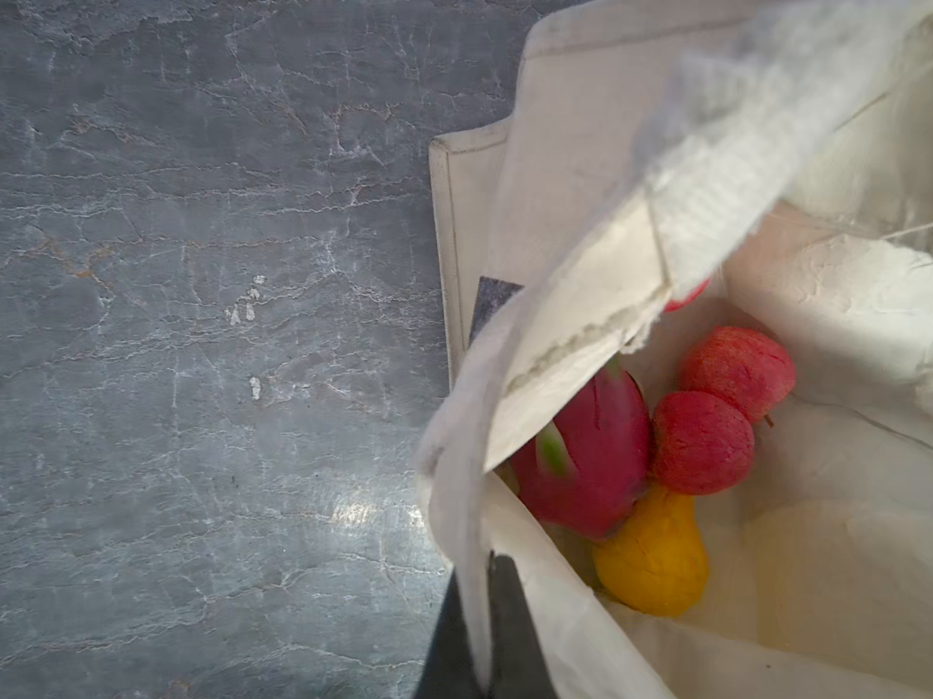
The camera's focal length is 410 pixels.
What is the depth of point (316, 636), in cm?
29.3
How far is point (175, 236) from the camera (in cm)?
26.3
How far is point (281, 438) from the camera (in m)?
0.28
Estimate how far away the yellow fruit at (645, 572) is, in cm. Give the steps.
True span: about 6.5 cm
Opposite edges: (618, 600), (694, 524)
Span in pixels = sqrt((694 - 618)^2 + (600 - 524)^2) = 107 px
Distance = focal length * true span / span in pixels = 410 * 6.5 / 107 = 24.9 cm
